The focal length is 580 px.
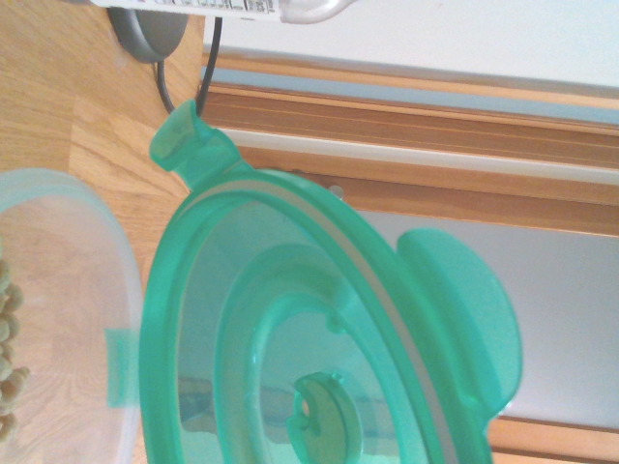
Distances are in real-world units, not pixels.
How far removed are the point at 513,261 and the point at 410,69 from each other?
1.04 m

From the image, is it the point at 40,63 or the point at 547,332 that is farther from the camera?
the point at 547,332

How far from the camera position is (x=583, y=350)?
1788mm

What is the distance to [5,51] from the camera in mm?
273

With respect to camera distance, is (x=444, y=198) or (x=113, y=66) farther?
(x=444, y=198)

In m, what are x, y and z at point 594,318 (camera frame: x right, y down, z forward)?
(0.848, 0.276, 1.772)

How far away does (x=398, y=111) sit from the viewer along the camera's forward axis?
4.693ft

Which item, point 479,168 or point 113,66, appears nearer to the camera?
point 113,66

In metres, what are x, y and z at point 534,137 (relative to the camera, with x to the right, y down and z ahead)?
(0.576, -0.229, 1.524)

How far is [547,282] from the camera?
1754mm

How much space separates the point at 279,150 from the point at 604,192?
945 millimetres

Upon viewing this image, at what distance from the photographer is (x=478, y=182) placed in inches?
66.25

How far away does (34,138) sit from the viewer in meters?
0.30

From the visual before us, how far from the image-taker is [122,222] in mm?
430

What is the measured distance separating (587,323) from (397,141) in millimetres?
857

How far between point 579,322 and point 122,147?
168.8 centimetres

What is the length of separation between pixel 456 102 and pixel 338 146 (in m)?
0.31

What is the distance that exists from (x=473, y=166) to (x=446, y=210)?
0.15 meters

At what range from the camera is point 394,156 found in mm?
1567

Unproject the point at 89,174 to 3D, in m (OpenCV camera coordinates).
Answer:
(-0.138, -0.033, 0.368)

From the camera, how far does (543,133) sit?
1524 mm
